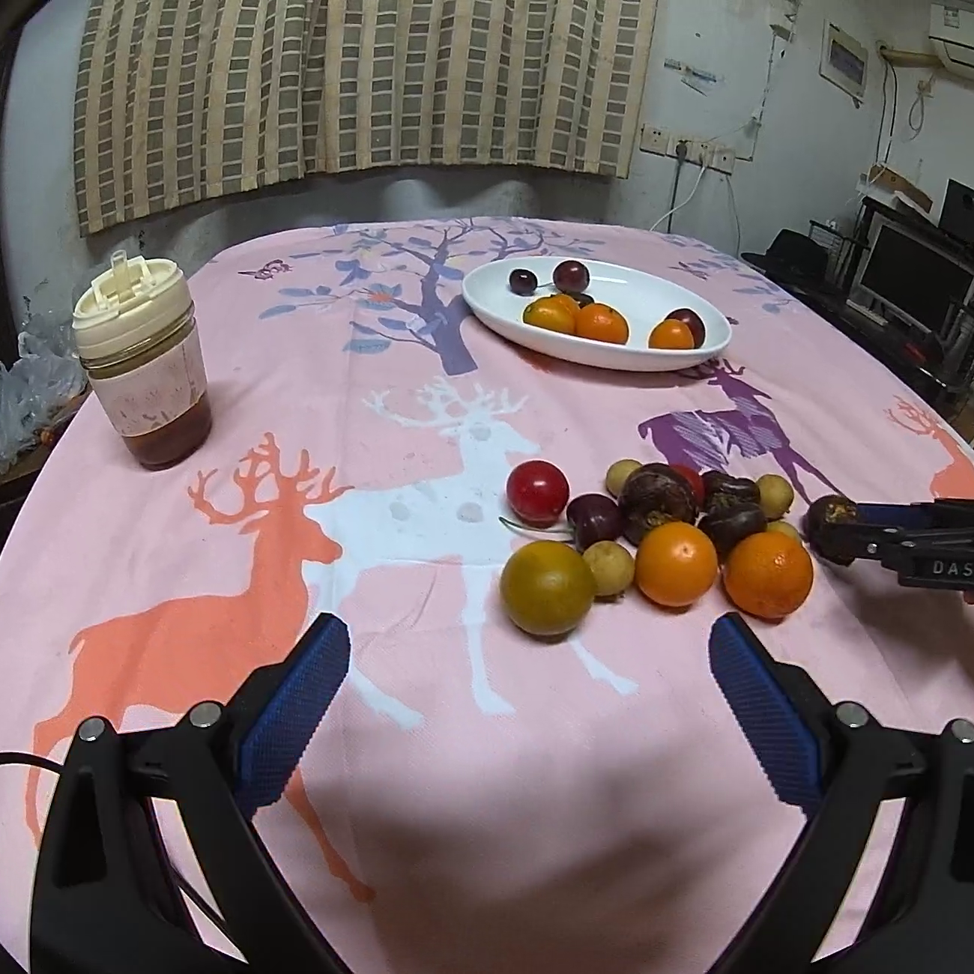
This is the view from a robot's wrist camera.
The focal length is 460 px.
Suppose the image is mirrored so that its left and right trade places. Is the white plate @ 644,299 then on the left or right side?
left
Would the white plate @ 644,299 be right of centre in a horizontally flipped copy of this image?
no
